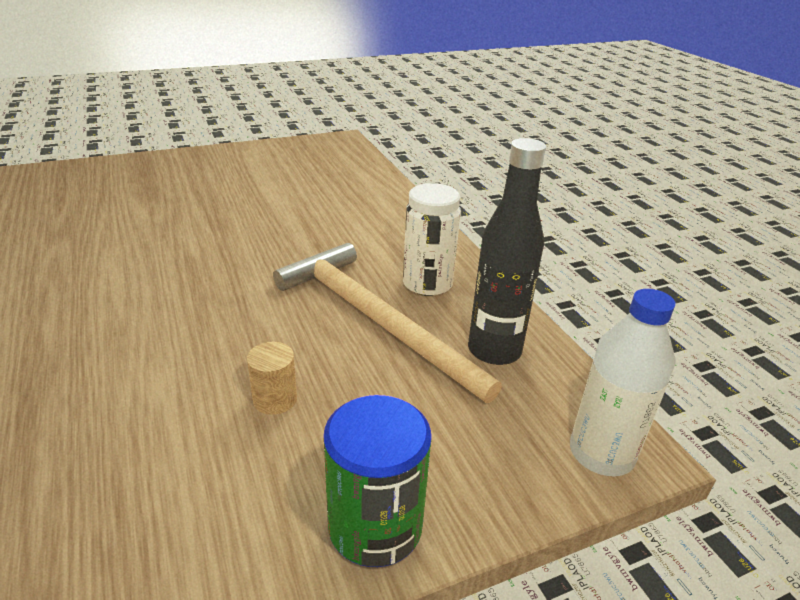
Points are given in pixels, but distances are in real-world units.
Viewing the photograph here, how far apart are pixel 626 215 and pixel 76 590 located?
8.728ft

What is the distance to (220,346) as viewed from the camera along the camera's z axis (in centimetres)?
64.6

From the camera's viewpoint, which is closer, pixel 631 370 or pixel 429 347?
pixel 631 370

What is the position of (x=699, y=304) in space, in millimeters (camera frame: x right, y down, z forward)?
(1065, 16, 2138)

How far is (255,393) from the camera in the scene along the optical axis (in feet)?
1.83

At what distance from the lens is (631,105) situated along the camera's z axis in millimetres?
4085

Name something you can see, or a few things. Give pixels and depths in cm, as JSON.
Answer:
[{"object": "jar", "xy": [431, 238], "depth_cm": 68.6}]

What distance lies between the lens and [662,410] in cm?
169.4

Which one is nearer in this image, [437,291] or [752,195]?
[437,291]

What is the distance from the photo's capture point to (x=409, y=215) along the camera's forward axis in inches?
27.10

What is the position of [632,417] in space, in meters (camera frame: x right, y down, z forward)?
(0.186, 0.094, 0.482)

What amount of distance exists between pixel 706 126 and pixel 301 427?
3.99 meters

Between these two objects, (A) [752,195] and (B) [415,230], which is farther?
(A) [752,195]

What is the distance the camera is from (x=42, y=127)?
10.884 ft

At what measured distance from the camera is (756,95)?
14.471 ft

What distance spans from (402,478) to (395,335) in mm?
279

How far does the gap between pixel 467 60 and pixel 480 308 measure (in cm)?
478.2

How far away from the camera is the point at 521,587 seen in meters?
1.25
